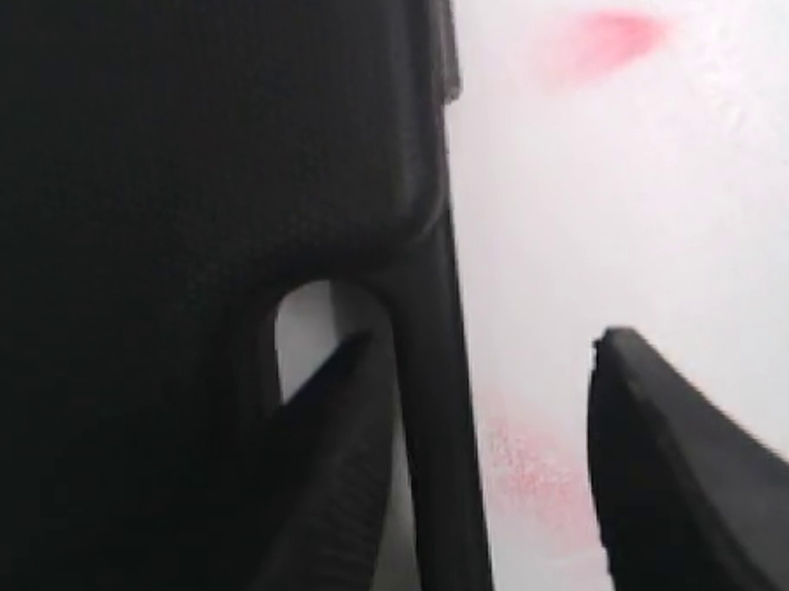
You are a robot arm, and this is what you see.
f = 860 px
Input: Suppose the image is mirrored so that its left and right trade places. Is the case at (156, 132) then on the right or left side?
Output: right
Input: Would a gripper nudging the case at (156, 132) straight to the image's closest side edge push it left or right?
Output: left
